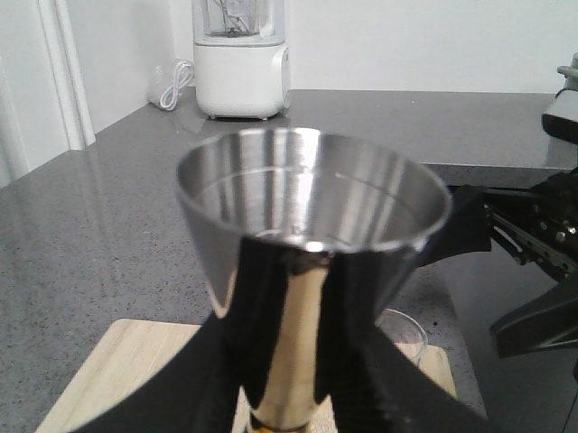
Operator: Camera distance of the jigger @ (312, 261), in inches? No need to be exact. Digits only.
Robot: 2
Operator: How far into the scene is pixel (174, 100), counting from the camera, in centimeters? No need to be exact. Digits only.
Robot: 105
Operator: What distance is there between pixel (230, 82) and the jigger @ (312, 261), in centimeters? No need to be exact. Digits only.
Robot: 90
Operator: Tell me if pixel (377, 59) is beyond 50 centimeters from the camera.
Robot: Yes
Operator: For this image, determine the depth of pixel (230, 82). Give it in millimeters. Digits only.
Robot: 916
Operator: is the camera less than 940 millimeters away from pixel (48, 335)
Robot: Yes
